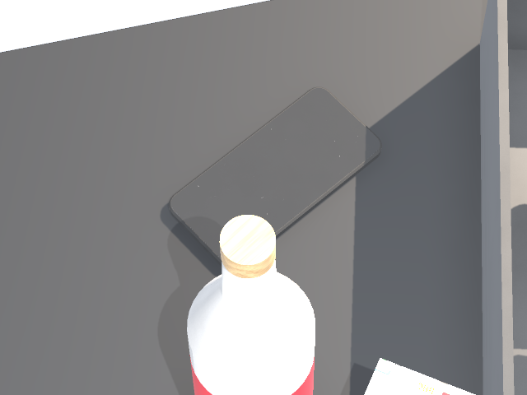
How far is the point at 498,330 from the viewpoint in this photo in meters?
1.127

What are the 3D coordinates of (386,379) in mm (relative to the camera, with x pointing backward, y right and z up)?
(-1010, 71, -105)

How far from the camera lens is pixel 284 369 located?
1.017m

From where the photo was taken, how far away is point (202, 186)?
1.280 meters

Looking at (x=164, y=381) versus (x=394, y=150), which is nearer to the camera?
(x=164, y=381)

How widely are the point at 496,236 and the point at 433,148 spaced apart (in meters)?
0.158

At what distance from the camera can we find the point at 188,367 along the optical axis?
4.015ft

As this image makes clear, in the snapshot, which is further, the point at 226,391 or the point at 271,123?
the point at 271,123

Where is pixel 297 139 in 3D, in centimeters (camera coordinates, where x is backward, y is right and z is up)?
(-129.8, 2.5, 4.3)

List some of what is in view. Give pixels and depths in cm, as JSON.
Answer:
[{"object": "phone", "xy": [278, 169], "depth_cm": 128.6}]

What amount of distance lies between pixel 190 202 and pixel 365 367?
0.579 ft

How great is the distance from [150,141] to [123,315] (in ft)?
0.465

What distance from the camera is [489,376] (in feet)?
3.849

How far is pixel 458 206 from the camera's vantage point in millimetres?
1280

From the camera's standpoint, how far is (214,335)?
1.005 metres

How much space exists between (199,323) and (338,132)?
322 mm

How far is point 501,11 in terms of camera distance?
47.83 inches

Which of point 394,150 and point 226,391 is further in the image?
point 394,150
